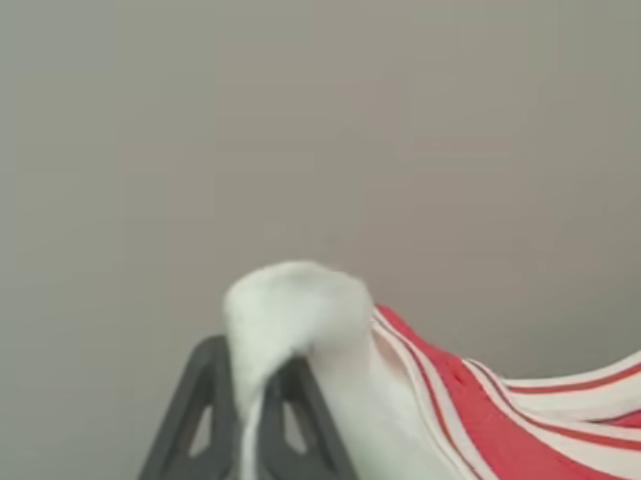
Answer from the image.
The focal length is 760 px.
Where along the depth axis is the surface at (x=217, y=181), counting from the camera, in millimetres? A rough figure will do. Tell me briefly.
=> Somewhere near 433mm.
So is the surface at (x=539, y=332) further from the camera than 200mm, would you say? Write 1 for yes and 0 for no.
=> 1
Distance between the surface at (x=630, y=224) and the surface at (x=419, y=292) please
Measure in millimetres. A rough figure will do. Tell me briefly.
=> 166mm or so.
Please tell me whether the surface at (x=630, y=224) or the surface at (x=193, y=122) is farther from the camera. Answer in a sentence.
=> It would be the surface at (x=630, y=224).
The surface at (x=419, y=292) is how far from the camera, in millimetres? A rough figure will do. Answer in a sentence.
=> The depth is 519mm.
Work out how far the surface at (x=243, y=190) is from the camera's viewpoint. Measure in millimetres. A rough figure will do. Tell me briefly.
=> Estimated at 442mm.
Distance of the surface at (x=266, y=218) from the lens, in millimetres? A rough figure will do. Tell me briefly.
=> About 454mm from the camera.
